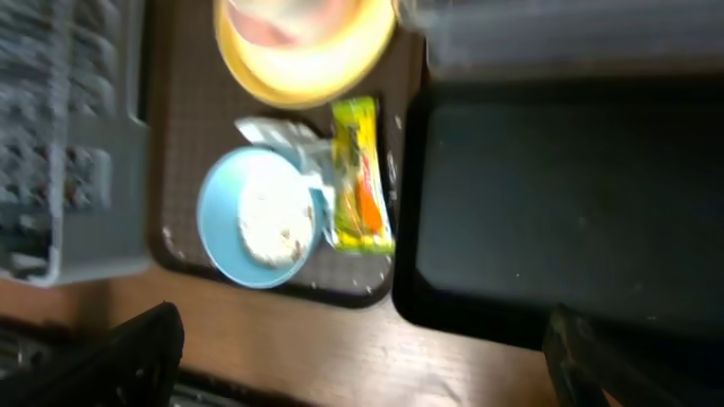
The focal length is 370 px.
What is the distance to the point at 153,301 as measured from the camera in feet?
1.41

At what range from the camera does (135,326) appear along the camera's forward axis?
0.08m

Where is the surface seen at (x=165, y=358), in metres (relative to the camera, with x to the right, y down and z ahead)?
(-0.046, 0.038, 0.088)

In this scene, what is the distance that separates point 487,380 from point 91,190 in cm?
41.0

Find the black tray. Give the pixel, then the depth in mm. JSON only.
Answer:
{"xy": [543, 192], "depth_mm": 284}

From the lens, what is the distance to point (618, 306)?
0.27 m

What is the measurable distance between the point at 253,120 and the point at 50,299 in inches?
16.41

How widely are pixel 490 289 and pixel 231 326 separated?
0.880 feet

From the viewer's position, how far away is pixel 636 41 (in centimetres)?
25.8

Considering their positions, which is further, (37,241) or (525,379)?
(37,241)

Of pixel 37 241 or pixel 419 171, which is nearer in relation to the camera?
pixel 419 171

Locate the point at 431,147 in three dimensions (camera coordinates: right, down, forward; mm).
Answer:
(62, -46, 313)

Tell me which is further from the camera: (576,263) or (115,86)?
(115,86)

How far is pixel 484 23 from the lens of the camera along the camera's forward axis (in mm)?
255

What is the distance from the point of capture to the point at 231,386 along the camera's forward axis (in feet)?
1.29

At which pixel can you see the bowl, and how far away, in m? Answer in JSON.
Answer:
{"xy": [221, 215], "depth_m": 0.363}

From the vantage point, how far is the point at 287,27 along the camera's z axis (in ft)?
0.98

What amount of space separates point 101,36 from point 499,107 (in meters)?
0.38

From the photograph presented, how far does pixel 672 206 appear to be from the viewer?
256mm
